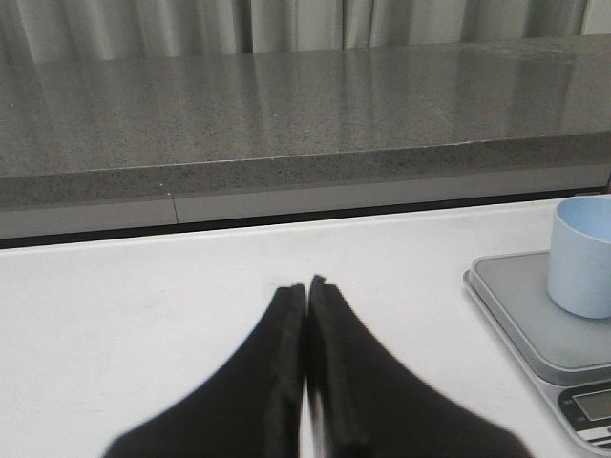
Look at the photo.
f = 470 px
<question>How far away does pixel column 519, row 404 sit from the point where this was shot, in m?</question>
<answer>0.365 meters</answer>
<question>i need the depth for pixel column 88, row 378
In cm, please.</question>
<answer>40.2 centimeters</answer>
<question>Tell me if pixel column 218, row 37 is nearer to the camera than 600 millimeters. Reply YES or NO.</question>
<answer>NO</answer>
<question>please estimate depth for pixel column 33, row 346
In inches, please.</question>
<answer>17.2 inches</answer>
